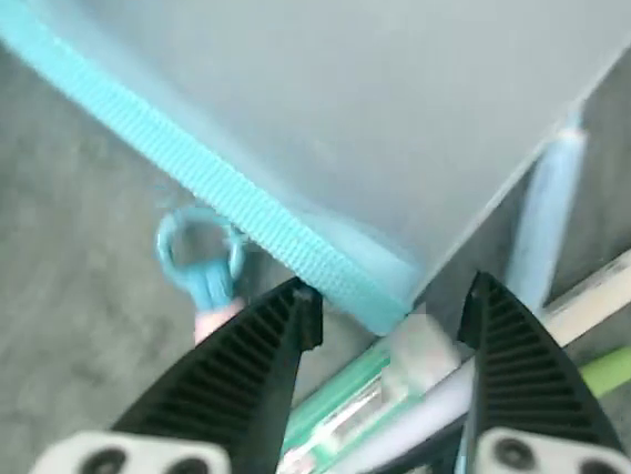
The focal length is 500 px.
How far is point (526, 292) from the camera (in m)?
0.145
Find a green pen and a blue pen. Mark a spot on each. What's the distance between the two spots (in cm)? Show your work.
Green pen: at (609, 367), depth: about 15.8 cm
Blue pen: at (549, 208), depth: about 14.4 cm
Gap in the image plane: about 5.6 cm
Depth gap = 15.8 - 14.4 = 1.4 cm
Distance = sqrt(gap in the image plane^2 + depth gap^2) = sqrt(5.6^2 + 1.4^2) = 5.8 cm
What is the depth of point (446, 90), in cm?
14.2
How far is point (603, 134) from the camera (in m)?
0.149
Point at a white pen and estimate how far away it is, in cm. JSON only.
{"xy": [621, 274], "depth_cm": 15.1}
